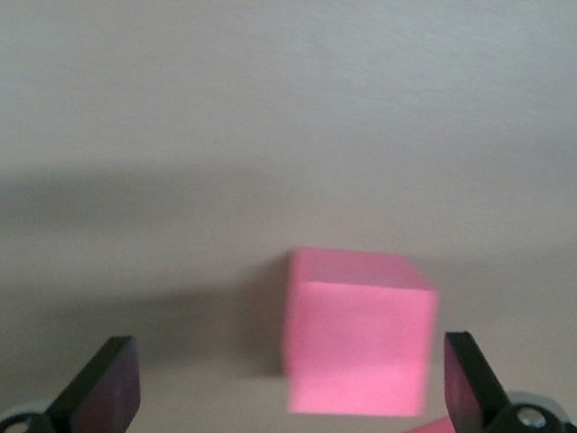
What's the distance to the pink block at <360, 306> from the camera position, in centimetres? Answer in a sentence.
The pink block at <360, 306> is at a depth of 22.4 cm.
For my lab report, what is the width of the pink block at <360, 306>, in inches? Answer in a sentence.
The span of the pink block at <360, 306> from edge to edge is 2.5 in.
